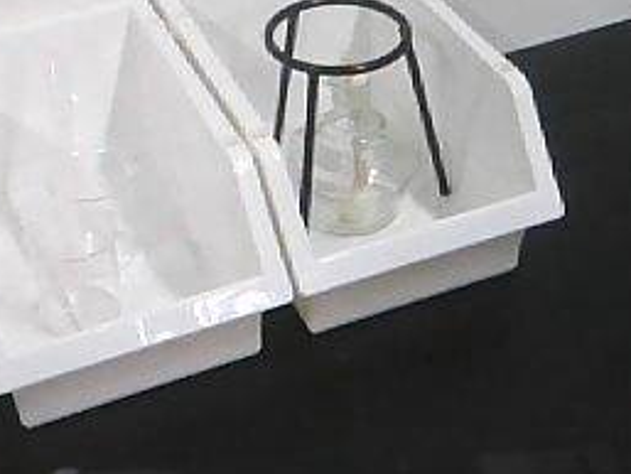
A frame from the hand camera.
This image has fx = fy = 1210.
The depth of pixel (408, 28) is 657 mm.
Pixel (494, 335) and pixel (229, 165) are 173 mm apart.
Looking through the camera, pixel (553, 33) is about 886 mm away.
